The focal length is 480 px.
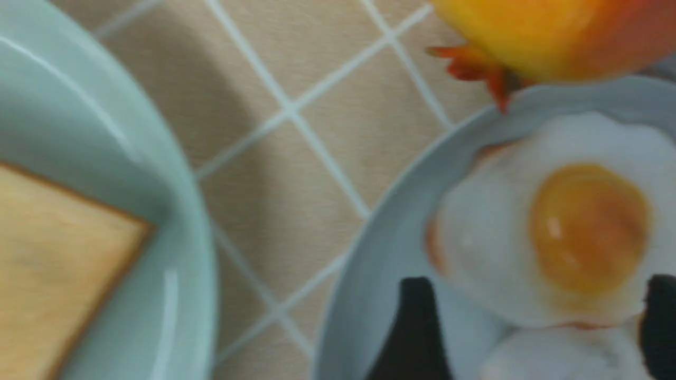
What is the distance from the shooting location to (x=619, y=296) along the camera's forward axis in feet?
0.548

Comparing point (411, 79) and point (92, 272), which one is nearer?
point (92, 272)

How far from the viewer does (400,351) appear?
88mm

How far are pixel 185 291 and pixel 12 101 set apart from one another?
0.239 feet

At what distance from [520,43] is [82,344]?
0.477 ft

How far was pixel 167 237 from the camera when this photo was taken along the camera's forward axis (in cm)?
14.5

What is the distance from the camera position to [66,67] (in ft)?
0.457

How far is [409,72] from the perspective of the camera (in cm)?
16.6

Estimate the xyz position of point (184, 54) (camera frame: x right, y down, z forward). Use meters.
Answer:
(-0.050, -0.044, 0.148)

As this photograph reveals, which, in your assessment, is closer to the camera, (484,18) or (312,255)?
(484,18)

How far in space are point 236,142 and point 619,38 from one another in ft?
0.354

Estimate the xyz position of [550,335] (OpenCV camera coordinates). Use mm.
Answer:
(69, 47, 165)

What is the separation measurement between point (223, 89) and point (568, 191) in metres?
0.119

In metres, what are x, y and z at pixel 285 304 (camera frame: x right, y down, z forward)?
(-0.020, 0.035, 0.158)

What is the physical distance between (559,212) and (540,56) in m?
0.068

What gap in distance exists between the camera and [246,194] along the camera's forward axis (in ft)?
0.506

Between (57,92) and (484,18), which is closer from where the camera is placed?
(484,18)

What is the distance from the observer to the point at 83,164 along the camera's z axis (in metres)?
0.141

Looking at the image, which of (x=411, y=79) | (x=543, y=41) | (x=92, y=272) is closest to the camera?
(x=543, y=41)

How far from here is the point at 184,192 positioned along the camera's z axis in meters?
0.139

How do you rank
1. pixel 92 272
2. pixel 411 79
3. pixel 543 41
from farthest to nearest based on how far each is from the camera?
1. pixel 411 79
2. pixel 92 272
3. pixel 543 41

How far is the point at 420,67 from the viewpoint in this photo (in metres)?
0.167

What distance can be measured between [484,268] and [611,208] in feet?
0.153
